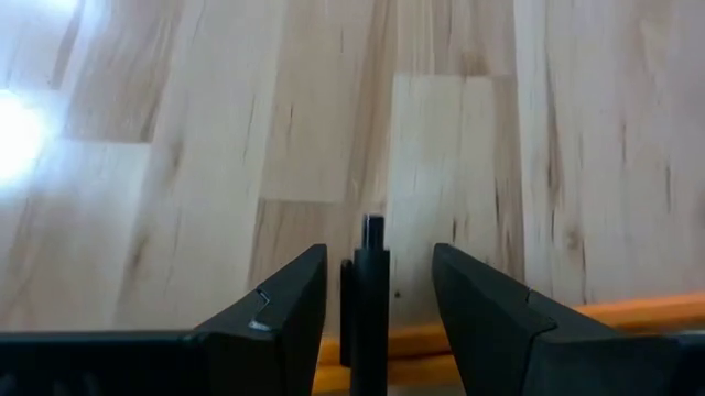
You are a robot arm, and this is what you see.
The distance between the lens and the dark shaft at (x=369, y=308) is 9.7 centimetres.
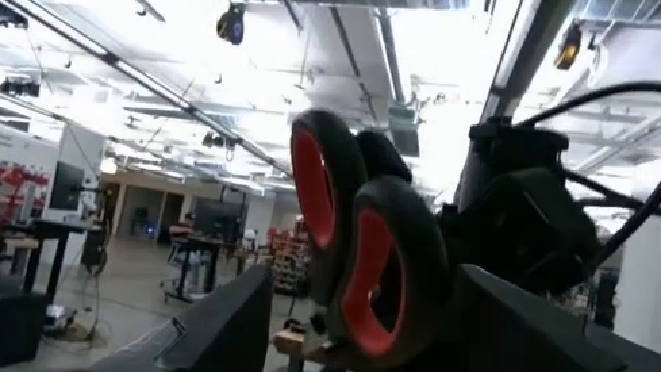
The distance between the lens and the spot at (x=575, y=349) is 6.2 centimetres.
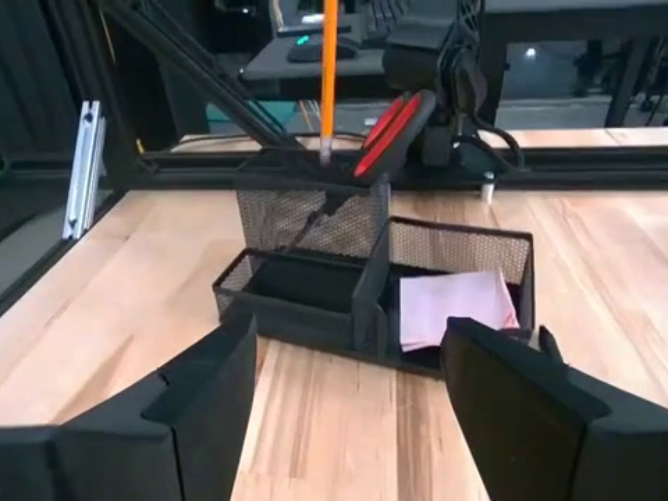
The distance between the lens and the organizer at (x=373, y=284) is 32.2 centimetres.
